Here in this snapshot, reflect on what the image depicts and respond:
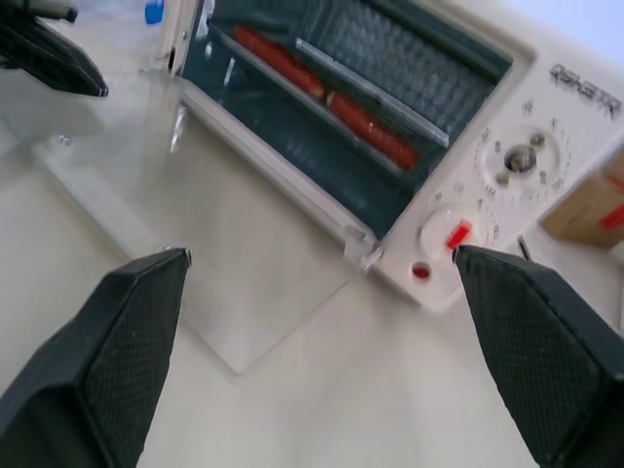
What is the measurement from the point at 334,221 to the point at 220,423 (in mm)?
164

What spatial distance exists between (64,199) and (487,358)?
286mm

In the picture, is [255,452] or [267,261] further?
[267,261]

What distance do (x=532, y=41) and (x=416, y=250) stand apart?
14.2cm

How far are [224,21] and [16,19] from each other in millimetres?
150

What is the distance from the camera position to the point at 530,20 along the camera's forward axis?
0.20 meters

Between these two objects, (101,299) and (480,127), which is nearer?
(101,299)

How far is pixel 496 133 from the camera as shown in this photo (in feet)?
0.74

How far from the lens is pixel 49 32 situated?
0.906 feet

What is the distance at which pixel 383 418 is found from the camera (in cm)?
23.3

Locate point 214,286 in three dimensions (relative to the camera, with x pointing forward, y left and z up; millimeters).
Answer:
(266, 64, -37)

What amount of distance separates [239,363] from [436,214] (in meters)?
0.16

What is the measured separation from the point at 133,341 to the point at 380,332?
0.790 feet

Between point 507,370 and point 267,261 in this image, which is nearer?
point 507,370

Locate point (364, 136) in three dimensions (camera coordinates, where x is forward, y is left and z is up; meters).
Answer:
(0.326, -0.048, 0.082)

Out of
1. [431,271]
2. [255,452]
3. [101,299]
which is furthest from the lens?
[431,271]

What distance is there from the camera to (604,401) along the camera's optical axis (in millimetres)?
57

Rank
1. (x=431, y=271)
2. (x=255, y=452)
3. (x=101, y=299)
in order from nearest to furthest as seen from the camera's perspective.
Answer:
1. (x=101, y=299)
2. (x=255, y=452)
3. (x=431, y=271)

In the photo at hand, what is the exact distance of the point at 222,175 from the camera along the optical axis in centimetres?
36.7

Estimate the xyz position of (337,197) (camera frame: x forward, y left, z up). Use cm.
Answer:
(31.1, -2.4, 2.9)

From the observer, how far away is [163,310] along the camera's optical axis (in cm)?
8.3

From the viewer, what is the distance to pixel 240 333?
0.24 m

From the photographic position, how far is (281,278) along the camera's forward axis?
0.963 ft
